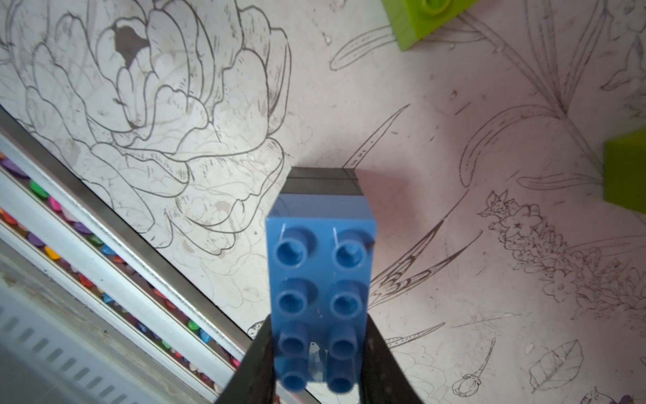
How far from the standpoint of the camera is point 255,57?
0.337ft

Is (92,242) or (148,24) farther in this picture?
(92,242)

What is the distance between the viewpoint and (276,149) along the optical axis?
4.55 inches

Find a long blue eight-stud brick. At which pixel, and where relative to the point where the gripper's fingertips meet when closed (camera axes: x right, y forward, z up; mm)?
(322, 272), offset (1, -30, 30)

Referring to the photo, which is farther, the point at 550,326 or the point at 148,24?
the point at 550,326

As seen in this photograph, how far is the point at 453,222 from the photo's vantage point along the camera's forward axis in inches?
4.93

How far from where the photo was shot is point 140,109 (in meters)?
0.111

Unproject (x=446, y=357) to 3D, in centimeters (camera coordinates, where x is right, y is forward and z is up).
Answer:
(9.0, 15.7, -10.3)

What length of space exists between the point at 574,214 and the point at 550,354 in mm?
97

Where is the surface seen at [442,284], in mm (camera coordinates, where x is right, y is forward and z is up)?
(76, 138, -49)

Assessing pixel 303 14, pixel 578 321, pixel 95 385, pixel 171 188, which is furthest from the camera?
pixel 95 385

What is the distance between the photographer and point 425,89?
0.344 ft

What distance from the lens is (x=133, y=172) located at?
0.122 metres

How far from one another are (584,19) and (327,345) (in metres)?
0.158

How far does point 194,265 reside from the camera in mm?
139

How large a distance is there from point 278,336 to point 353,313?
2.6 cm

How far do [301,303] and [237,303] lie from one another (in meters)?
0.099

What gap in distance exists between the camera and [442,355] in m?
0.157
